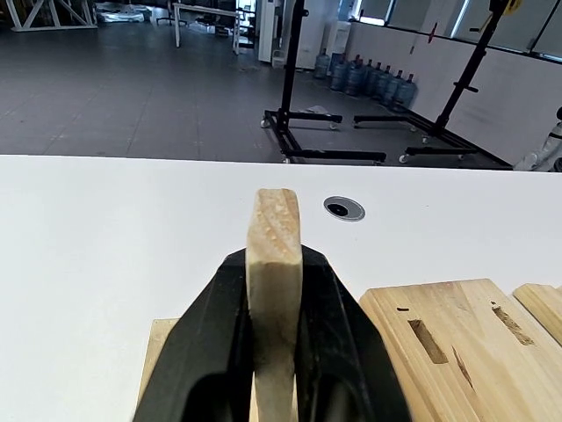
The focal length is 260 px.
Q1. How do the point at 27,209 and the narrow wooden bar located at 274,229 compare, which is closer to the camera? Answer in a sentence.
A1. Of the two, the point at 27,209 and the narrow wooden bar located at 274,229, the one nearest the camera is the narrow wooden bar located at 274,229.

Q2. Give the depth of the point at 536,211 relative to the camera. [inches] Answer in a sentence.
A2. The distance from the camera to the point at 536,211 is 17.8 in.

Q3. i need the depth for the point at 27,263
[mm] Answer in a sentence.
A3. The distance from the camera to the point at 27,263 is 239 mm.

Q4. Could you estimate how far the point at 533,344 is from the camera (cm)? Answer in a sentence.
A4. The point at 533,344 lies at roughly 21.5 cm from the camera.

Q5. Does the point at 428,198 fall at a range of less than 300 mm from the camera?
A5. no

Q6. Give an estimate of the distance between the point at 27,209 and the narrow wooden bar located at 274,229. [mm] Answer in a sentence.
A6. The vector from the point at 27,209 to the narrow wooden bar located at 274,229 has a length of 351 mm.

